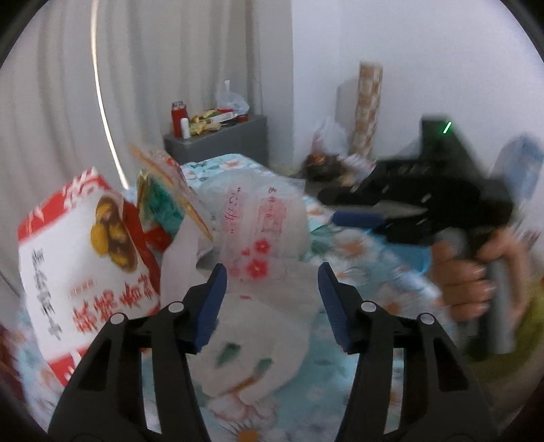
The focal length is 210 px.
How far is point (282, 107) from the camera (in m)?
1.214
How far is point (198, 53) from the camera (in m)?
0.921
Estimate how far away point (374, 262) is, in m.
0.247
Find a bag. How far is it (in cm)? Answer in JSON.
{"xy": [258, 231], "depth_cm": 20.9}
